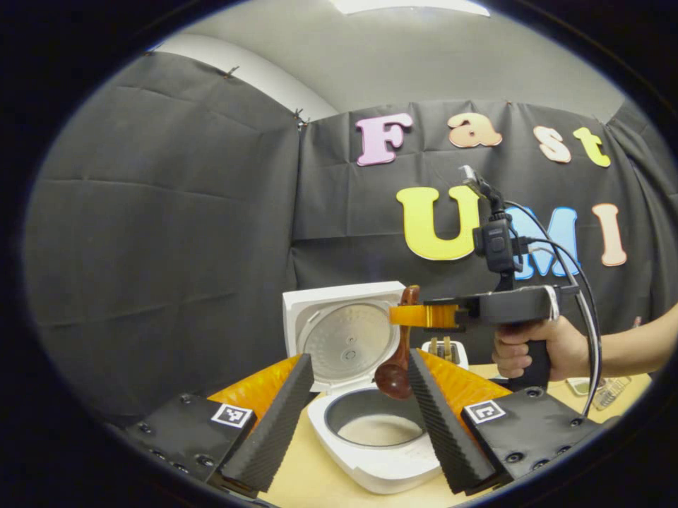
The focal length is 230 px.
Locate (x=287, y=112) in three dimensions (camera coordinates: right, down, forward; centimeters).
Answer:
(-31.6, -93.3, 104.5)

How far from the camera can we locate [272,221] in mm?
968

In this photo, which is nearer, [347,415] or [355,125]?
[347,415]

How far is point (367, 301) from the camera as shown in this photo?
1.315ft

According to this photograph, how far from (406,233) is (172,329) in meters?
0.960

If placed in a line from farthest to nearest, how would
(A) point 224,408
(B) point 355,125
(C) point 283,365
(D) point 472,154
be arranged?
(B) point 355,125
(D) point 472,154
(C) point 283,365
(A) point 224,408

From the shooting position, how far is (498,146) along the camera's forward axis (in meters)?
0.695

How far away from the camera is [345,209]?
0.999 m

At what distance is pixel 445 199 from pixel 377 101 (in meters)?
2.122

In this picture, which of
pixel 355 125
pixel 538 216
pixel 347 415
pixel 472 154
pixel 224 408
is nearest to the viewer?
pixel 224 408

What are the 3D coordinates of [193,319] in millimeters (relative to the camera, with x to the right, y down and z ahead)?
(-502, 251, 625)

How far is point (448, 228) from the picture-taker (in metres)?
0.815

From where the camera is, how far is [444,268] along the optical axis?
80.6cm

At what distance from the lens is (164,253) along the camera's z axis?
56.3 cm

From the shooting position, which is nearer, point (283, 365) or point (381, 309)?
point (283, 365)

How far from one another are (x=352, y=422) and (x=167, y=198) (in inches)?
35.31

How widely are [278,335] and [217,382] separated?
381 mm

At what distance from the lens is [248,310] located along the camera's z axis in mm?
824

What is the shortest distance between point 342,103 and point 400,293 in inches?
107.87

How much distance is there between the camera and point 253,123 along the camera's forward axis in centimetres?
85.1

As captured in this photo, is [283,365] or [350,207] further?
[350,207]

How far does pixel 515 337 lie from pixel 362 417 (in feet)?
1.412

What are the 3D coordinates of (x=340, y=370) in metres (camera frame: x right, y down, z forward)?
(-0.002, 0.274, 0.412)
